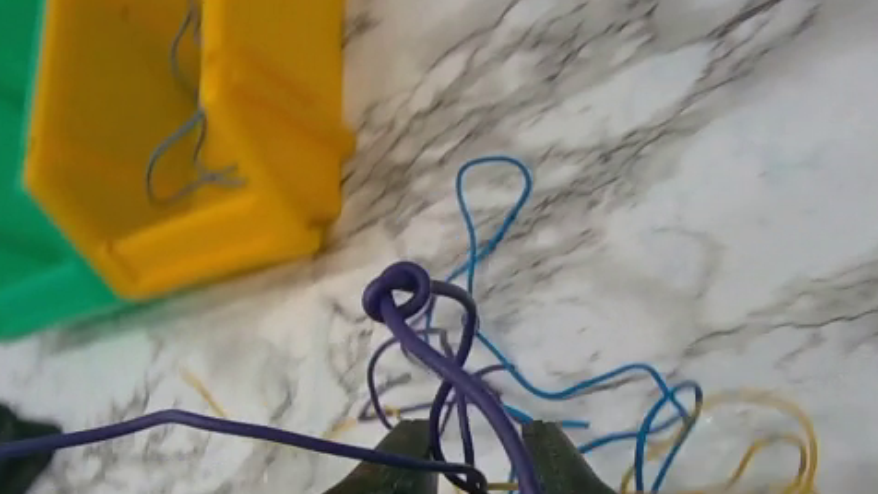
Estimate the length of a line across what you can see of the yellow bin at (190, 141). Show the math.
Actual size ~ 13.1 cm
Opposite edges: (36, 97), (341, 100)
Size in pixels = sqrt((341 - 36)**2 + (100 - 97)**2) = 305 px
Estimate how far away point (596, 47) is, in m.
0.269
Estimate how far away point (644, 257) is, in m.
0.243
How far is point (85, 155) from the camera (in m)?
0.323
